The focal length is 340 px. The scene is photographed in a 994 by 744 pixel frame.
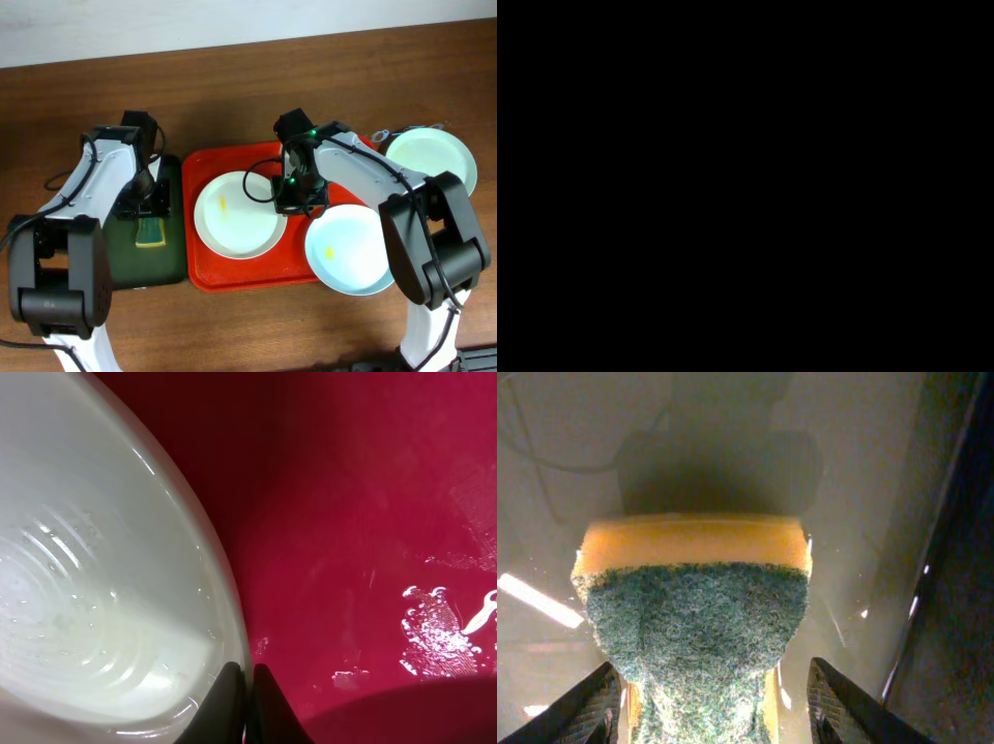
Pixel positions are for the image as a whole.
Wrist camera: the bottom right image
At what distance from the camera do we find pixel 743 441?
79mm

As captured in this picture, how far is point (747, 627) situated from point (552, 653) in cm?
7.7

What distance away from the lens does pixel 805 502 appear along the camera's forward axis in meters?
0.09

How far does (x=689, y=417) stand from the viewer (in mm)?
76

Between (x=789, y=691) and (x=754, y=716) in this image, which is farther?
(x=789, y=691)

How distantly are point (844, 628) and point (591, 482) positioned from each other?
8.8cm

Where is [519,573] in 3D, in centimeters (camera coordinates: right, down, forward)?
(-6.8, 0.5, 9.5)

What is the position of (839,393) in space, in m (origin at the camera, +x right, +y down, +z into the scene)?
(0.020, -0.036, 0.075)

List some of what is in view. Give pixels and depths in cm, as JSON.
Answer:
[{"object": "sponge", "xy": [695, 621], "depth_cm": 7.9}]

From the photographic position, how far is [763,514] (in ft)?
0.29

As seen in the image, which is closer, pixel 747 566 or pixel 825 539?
pixel 747 566

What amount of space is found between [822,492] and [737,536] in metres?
0.03

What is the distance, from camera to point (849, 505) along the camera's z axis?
0.294ft

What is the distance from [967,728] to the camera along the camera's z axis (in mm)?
97

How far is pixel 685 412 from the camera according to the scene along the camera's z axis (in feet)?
0.25

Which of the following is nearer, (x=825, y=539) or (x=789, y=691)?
(x=825, y=539)

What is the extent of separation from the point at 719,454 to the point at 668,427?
13 millimetres

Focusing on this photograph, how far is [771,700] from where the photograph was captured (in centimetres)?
10.4
